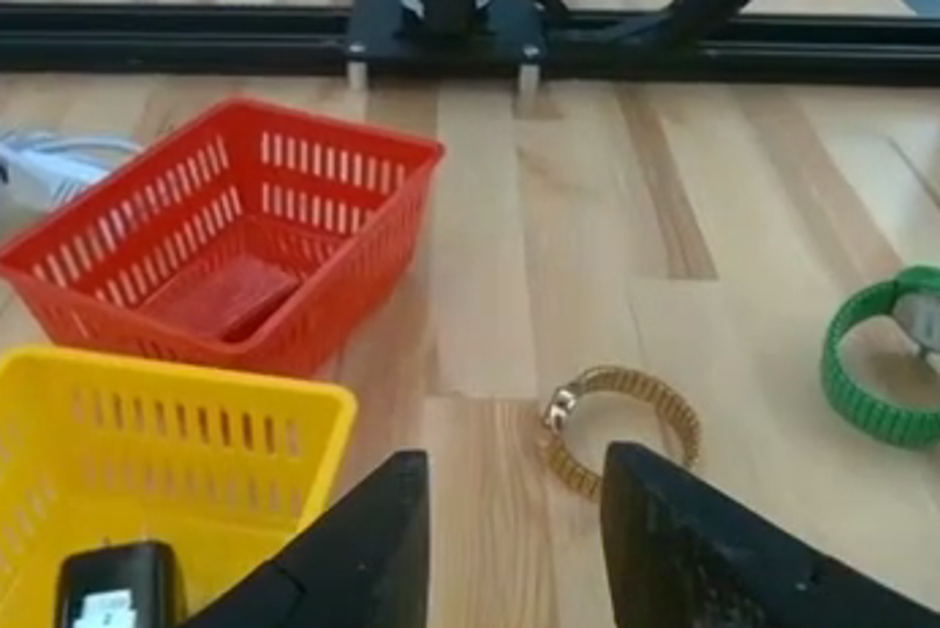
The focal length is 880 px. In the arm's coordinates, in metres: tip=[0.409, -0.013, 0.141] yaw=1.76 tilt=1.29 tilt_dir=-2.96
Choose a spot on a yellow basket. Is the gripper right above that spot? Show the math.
Yellow basket: pixel (96, 449)
Where the gripper would land: below the picture
Offset right in the picture: about -0.122 m
Offset up in the picture: about 0.128 m
Picture right, in the arm's axes = (cos(yaw), sin(yaw)) = (cos(1.76), sin(1.76)) = (-0.188, 0.982)
Picture up, in the arm's axes = (-sin(yaw), cos(yaw)) = (-0.982, -0.188)
Move = offset right * picture right + offset up * picture up = -0.122 * (-0.188, 0.982) + 0.128 * (-0.982, -0.188) = (-0.103, -0.144) m
New position = tip + move = (0.409, -0.013) + (-0.103, -0.144) = (0.306, -0.157) m
Length of the move = sqrt((-0.103)^2 + (-0.144)^2) = 0.177 m
Lined up (within 0.02 m)? 0.177 >= 0.02, so no
